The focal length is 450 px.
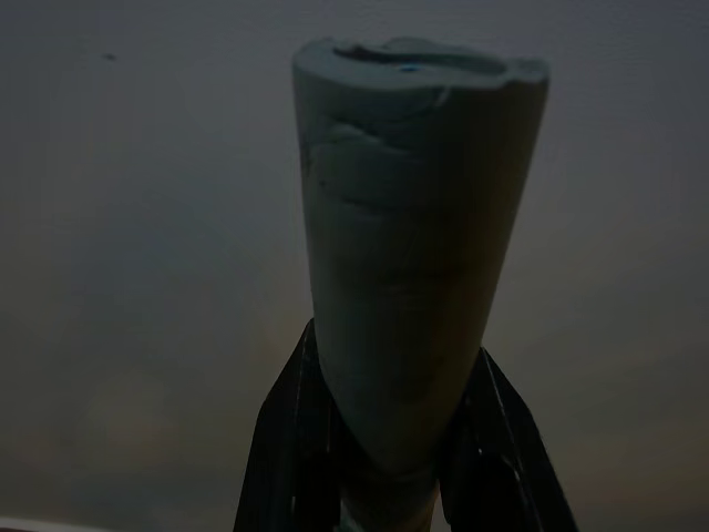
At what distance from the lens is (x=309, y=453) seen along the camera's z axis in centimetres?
6.1

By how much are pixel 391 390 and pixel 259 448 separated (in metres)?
0.02

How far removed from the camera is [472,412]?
0.218 ft

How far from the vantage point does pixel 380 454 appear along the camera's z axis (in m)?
0.07

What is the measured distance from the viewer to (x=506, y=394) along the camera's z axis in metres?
0.07

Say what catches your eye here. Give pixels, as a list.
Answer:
- broom handle [417,232]

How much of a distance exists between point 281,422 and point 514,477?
3.3 centimetres

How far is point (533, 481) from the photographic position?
0.198 feet

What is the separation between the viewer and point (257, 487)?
0.06m

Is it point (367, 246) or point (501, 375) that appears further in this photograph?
point (501, 375)

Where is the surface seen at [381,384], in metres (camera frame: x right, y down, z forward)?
(0.003, 0.016, 0.062)

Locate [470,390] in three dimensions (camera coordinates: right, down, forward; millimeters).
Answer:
(17, 19, 69)

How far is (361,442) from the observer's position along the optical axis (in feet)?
0.23

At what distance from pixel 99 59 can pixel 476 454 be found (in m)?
0.28

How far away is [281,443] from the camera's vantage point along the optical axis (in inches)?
2.48
